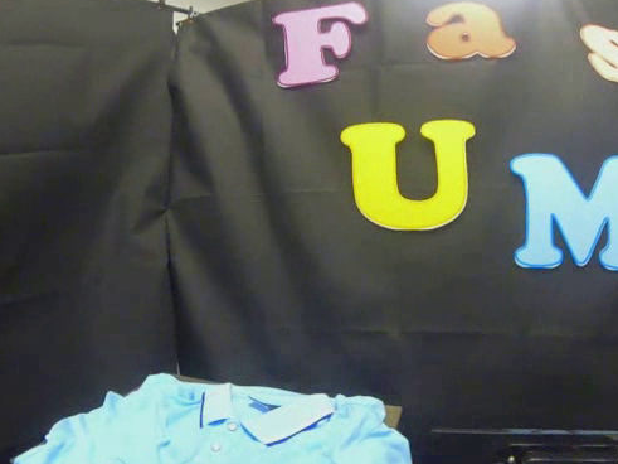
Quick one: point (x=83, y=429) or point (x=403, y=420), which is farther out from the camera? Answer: point (x=403, y=420)
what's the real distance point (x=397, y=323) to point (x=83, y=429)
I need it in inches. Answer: 30.0
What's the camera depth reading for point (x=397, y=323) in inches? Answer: 38.0
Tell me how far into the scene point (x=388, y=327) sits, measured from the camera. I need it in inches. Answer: 38.3
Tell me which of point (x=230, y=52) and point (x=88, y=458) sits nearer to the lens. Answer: point (x=88, y=458)
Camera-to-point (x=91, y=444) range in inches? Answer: 13.6
